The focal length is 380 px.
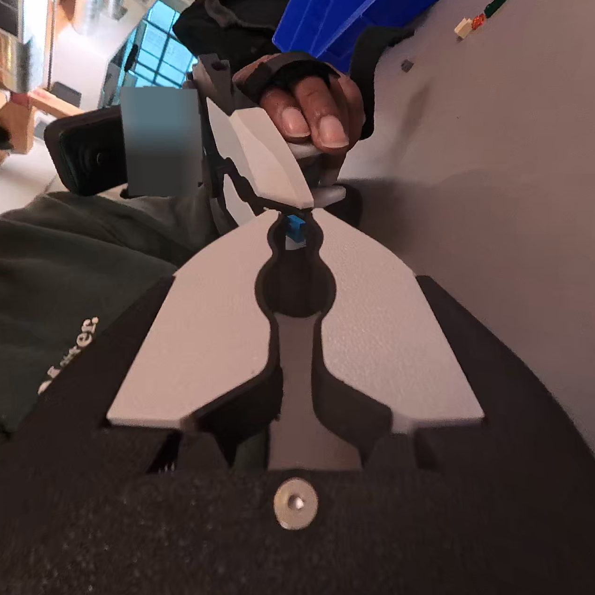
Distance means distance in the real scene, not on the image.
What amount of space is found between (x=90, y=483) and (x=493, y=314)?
0.17m

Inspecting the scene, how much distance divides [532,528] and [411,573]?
0.02 metres

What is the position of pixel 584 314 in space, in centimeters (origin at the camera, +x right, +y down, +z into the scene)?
(10.6, 0.4, 14.3)

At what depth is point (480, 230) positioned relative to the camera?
19.5 cm

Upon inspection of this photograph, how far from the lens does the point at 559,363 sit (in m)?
0.15

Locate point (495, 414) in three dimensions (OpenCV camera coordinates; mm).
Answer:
(34, 19, 69)

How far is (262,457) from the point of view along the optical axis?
0.31 meters

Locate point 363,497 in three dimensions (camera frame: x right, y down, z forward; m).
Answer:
(0.009, 0.025, 0.055)

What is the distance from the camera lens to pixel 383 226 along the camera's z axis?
0.27m

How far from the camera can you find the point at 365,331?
82mm

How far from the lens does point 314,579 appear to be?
4.9cm

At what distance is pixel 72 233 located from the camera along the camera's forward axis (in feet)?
1.31

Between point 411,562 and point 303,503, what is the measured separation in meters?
0.01

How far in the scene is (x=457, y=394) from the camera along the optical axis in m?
0.07

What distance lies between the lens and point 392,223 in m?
0.27
